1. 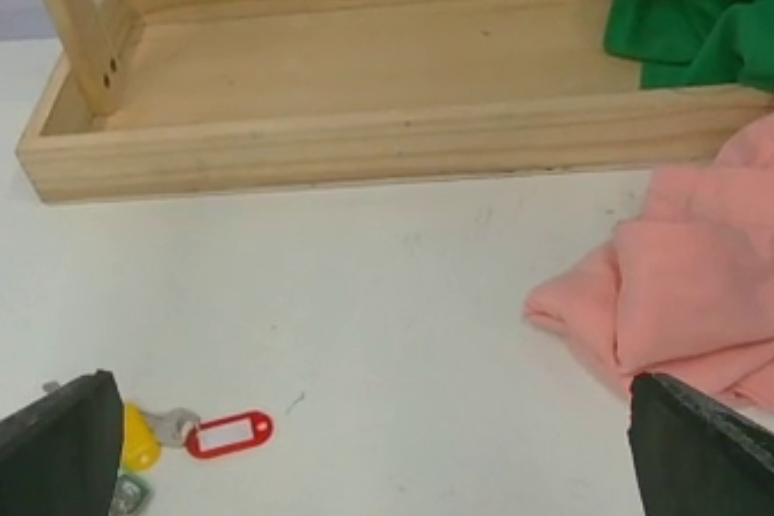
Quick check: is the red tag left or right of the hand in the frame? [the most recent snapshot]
left
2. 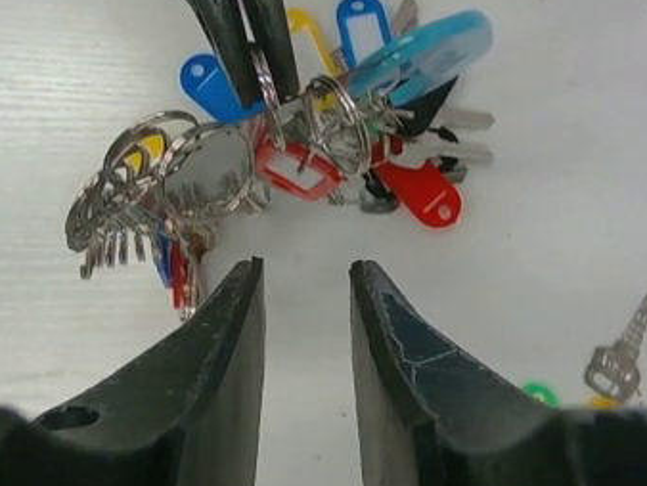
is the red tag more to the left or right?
right
